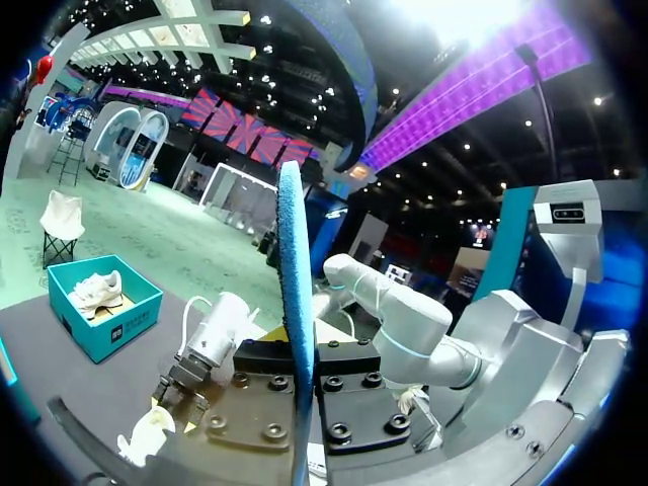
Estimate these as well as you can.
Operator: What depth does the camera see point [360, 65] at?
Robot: Roughly 10.9 ft.
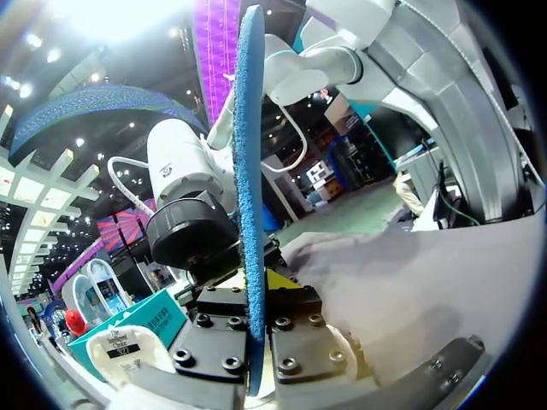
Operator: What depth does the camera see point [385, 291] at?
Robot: Roughly 0.6 ft.
